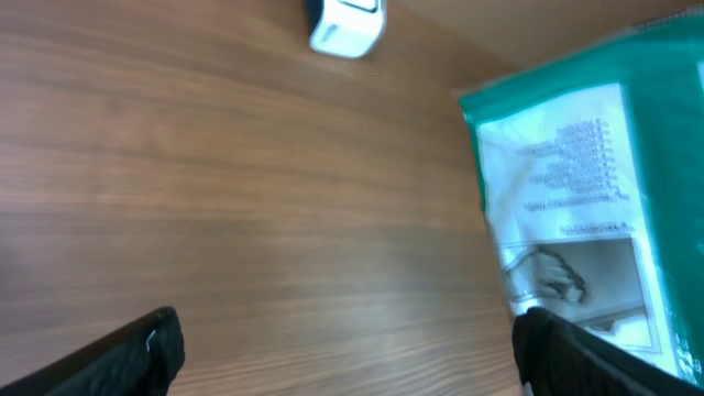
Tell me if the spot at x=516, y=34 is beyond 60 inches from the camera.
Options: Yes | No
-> No
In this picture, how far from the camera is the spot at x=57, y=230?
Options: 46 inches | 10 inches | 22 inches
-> 10 inches
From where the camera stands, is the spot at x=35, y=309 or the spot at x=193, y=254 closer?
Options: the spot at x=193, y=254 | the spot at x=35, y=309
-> the spot at x=35, y=309
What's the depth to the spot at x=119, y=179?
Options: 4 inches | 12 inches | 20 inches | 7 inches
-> 12 inches
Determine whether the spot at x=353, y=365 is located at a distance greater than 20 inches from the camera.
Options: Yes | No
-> No
